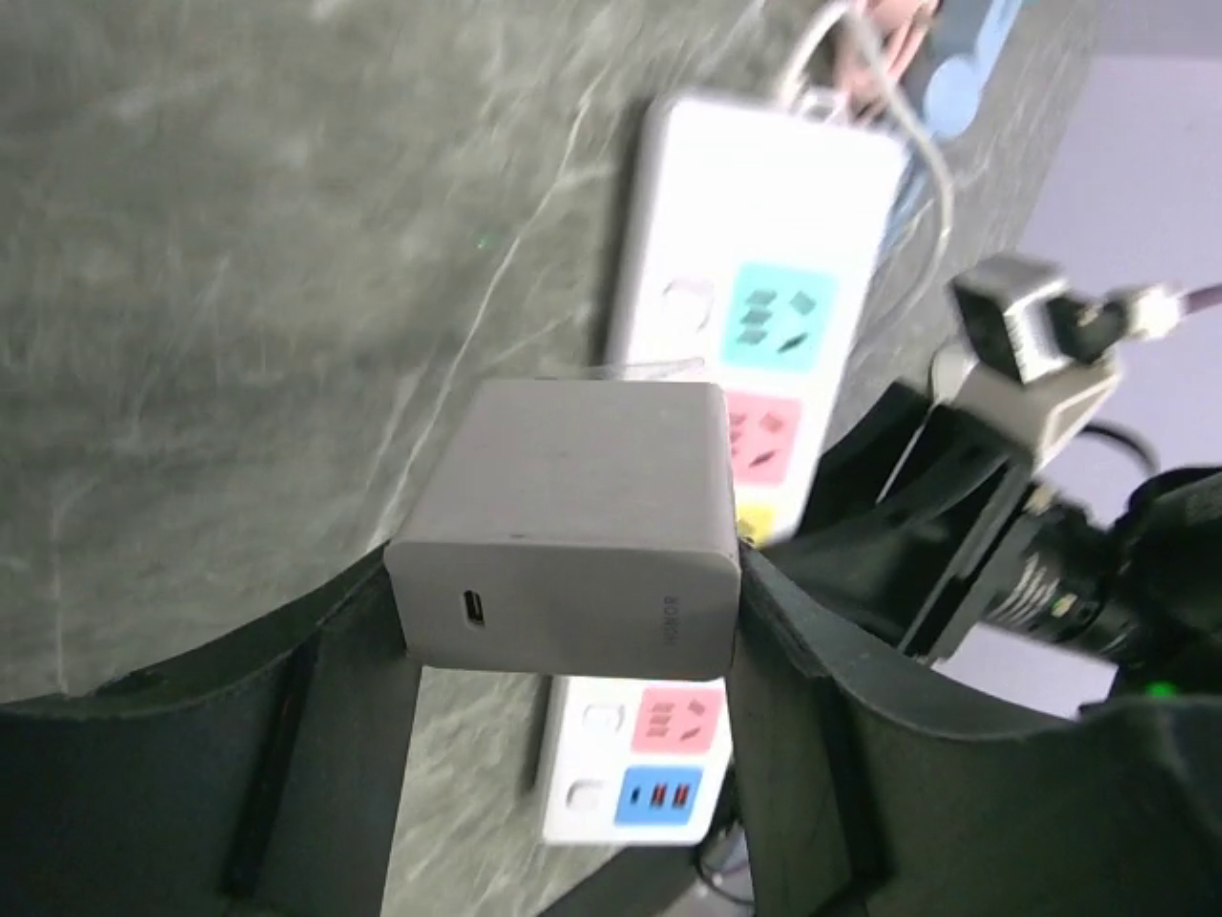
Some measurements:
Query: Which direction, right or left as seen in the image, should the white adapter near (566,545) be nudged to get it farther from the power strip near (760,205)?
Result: Left.
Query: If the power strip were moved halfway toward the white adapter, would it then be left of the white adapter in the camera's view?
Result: No.
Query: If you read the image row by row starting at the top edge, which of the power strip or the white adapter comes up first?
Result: The power strip.
